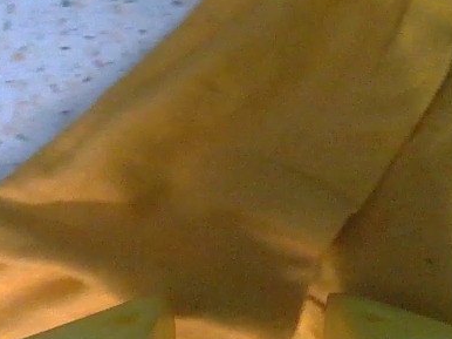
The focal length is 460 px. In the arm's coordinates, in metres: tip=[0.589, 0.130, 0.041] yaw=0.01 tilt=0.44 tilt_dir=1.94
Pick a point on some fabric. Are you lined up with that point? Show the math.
Fabric: pixel (376, 115)
Going straight down, the gripper lands at: (257, 293)
Error right in the image ≈ 0.026 m
Error up in the image ≈ 0.041 m
Image right, in the arm's axes = (cos(yaw), sin(yaw)) = (cos(0.01), sin(0.01)) = (1.000, 0.010)
Image up, in the arm's axes = (-sin(yaw), cos(yaw)) = (-0.010, 1.000)
Move = error right * image right + error up * image up = 0.026 * (1.000, 0.010) + 0.041 * (-0.010, 1.000) = (0.026, 0.041) m
Target = tip + move = (0.589, 0.130) + (0.026, 0.041) = (0.615, 0.171) m
Distance to move = sqrt(0.026^2 + 0.041^2) = 0.049 m
Lined up (within 0.02 m)? 0.049 >= 0.02, so no
